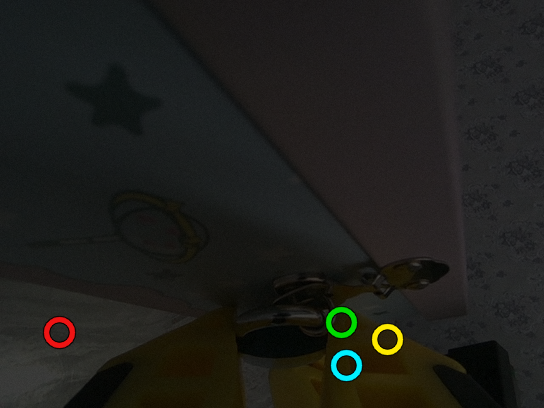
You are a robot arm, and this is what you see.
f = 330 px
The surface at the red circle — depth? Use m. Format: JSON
{"value_m": 0.118}
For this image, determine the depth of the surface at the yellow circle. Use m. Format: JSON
{"value_m": 0.072}
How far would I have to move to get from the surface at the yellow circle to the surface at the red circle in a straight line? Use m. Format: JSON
{"value_m": 0.112}
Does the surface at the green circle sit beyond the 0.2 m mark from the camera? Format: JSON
{"value": false}
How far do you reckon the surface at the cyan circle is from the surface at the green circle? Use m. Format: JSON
{"value_m": 0.018}
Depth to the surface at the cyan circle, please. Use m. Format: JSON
{"value_m": 0.063}
